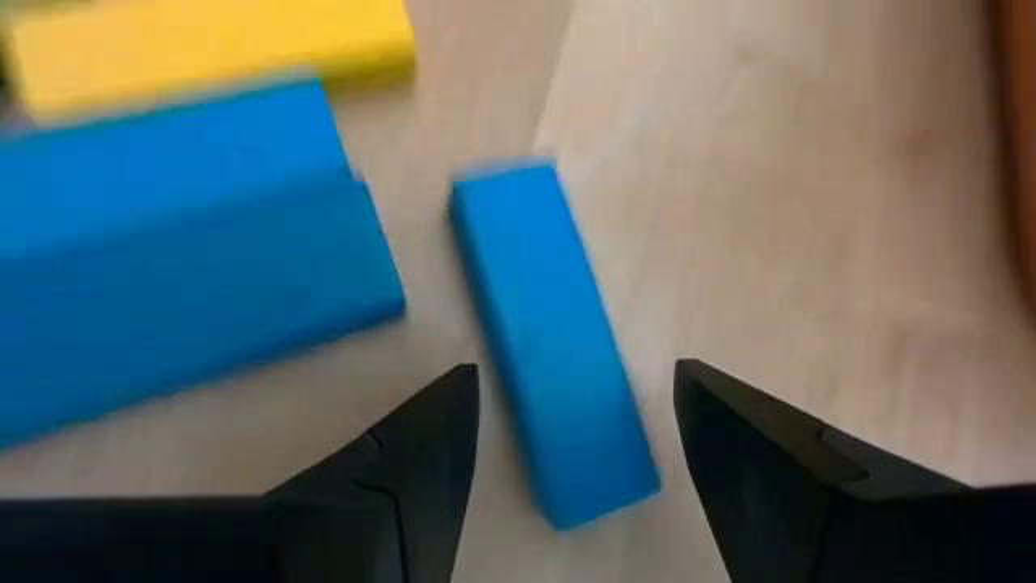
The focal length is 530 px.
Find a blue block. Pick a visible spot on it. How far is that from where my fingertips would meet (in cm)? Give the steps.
Where the fingertips would meet: pixel (572, 383), depth ≈ 10.9 cm
Blue block: pixel (530, 276), depth ≈ 11.1 cm
Ahead = object depth - fingertip depth = 11.1 - 10.9 = 0.2 cm
Right of the fingertips ≈ -0.9 cm
Down from the fingertips ≈ -2.2 cm
Total distance = sqrt(ahead^2 + right^2 + down^2) = sqrt(0.2^2 + (-0.9)^2 + (-2.2)^2) = 2.4 cm
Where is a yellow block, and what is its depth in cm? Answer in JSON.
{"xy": [102, 55], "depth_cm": 10.0}
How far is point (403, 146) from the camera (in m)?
0.125
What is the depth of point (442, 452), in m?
0.080
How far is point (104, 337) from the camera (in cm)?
9.2
